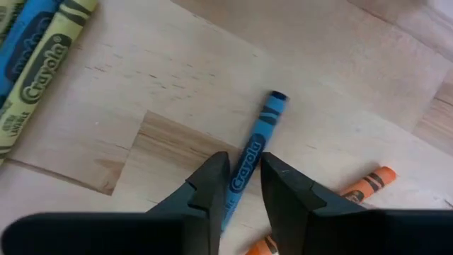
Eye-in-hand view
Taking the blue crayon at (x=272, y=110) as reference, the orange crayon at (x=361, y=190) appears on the right side in the photo.
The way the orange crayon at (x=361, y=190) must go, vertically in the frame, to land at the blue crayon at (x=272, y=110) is up.
